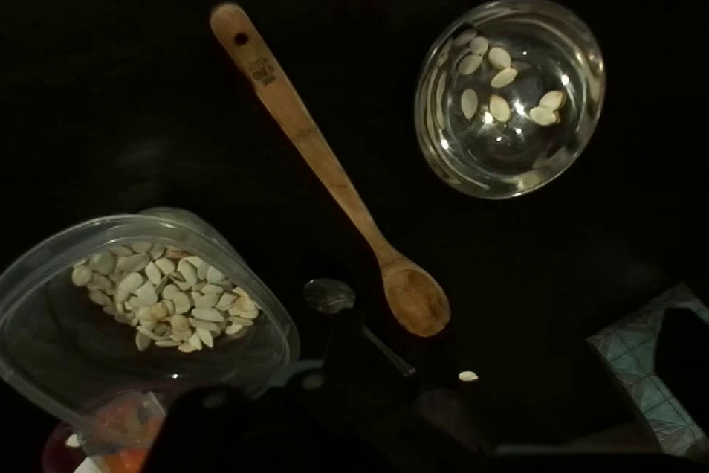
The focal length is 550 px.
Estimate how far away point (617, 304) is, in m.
0.532
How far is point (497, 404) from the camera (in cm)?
57.7
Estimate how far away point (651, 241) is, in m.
0.496
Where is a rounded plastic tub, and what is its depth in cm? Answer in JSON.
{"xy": [63, 354], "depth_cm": 37.3}
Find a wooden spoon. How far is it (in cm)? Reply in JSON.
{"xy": [417, 298], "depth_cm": 46.6}
